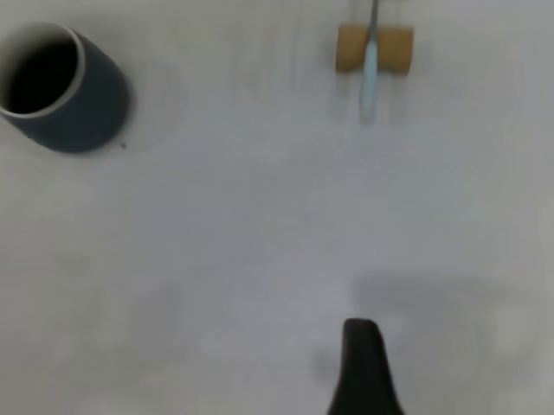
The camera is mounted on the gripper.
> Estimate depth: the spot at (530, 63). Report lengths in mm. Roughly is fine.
The depth is 446 millimetres.
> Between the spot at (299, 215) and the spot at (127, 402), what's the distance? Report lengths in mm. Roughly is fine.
204 millimetres
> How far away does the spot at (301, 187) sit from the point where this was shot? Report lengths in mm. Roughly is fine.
Roughly 442 millimetres.
